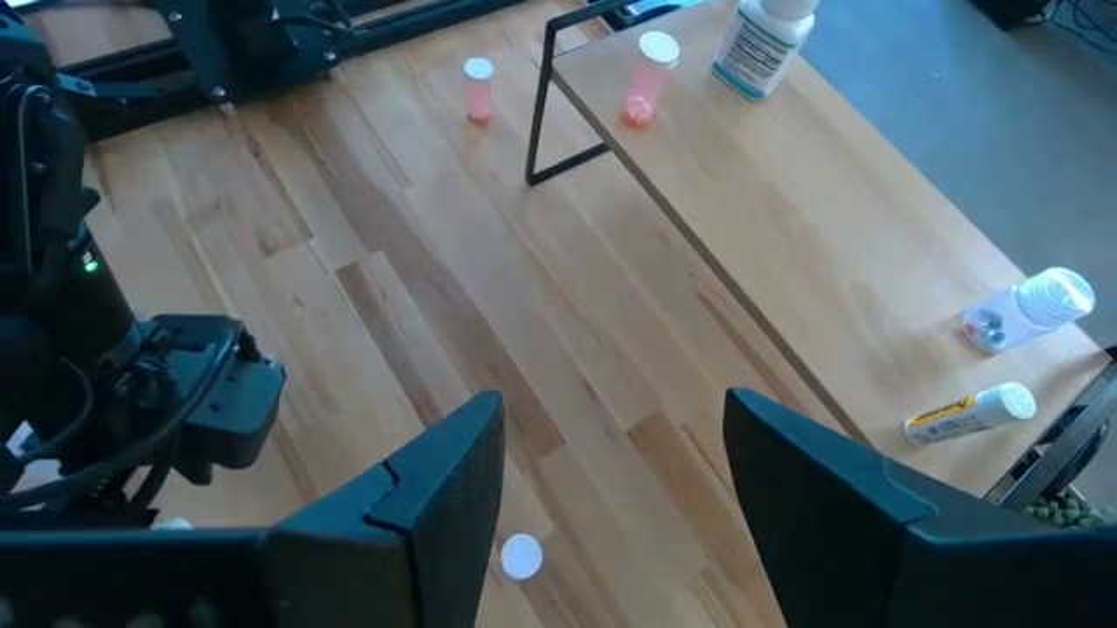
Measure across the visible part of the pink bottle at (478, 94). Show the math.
True size ≈ 6.5 cm
Endpoints: (478, 58), (478, 124)
Size in the image = 124 - 58 = 66 px
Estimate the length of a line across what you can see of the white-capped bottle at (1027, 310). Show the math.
True size ≈ 3.4 cm
Endpoints: (1016, 285), (1039, 336)
Size in the image = √((1039 - 1016)² + (336 - 285)²) = 56 px
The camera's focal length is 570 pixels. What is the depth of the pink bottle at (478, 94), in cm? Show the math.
Distance from the camera = focal length × true size / size in the image = 570 × 6.5 / 66 = 56.1 cm
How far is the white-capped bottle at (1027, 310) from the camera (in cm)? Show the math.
Distance from the camera = focal length × true size / size in the image = 570 × 3.4 / 56 = 34.6 cm
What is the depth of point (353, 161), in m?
0.532
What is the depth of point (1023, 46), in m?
2.237
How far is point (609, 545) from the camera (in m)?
0.426
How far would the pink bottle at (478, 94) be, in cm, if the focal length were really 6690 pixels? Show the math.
Distance from the camera = focal length × true size / size in the image = 6690 × 6.5 / 66 = 658.9 cm
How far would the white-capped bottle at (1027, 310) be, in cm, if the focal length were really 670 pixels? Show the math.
Distance from the camera = focal length × true size / size in the image = 670 × 3.4 / 56 = 40.7 cm
